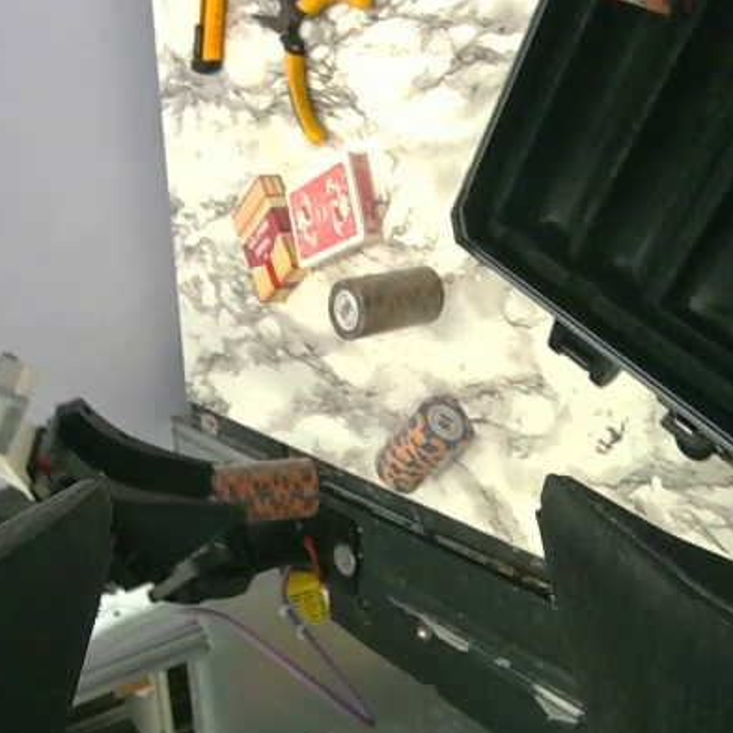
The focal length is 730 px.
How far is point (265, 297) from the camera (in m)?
0.65
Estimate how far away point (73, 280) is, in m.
0.82
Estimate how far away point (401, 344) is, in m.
0.54
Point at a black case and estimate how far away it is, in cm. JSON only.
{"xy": [711, 181], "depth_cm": 30.0}
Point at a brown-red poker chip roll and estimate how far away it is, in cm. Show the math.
Pixel: (276, 489)
Edges: (215, 494), (317, 487)
Apparent span = sqrt((317 - 215)^2 + (494 - 487)^2) = 102 px
True span: about 6.7 cm
Depth = focal length * true span / apparent span = 730 * 6.7 / 102 = 48.0 cm
